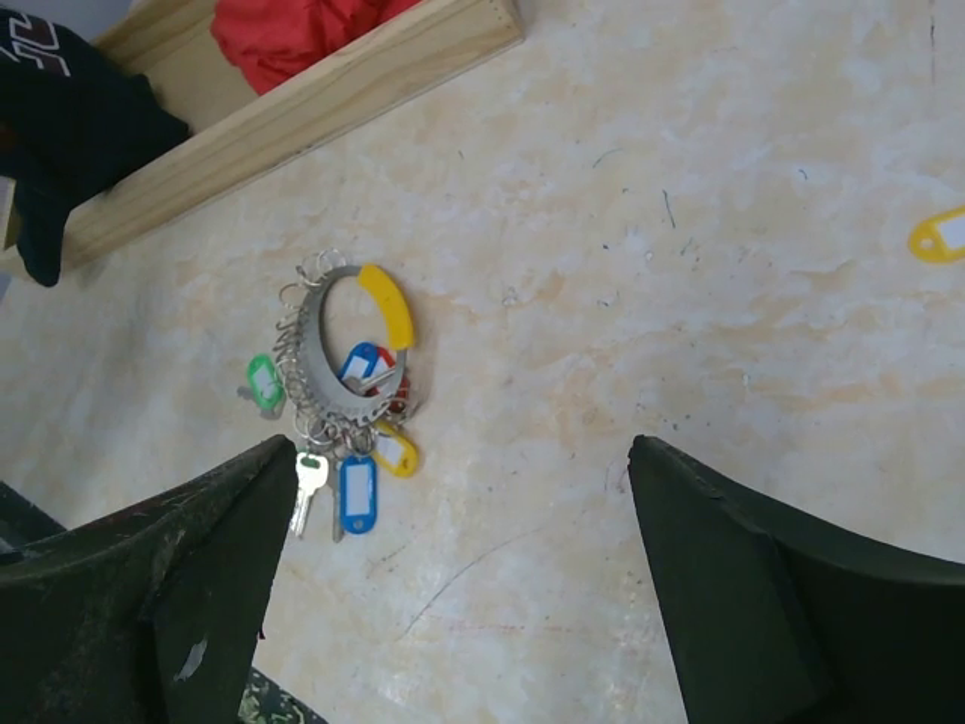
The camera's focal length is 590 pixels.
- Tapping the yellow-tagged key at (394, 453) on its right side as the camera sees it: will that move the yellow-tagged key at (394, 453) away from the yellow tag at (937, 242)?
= yes
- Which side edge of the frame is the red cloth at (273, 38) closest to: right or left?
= left
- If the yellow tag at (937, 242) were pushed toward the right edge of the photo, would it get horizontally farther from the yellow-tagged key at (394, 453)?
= yes
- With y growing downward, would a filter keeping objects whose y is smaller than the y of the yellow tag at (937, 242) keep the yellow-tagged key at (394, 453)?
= no
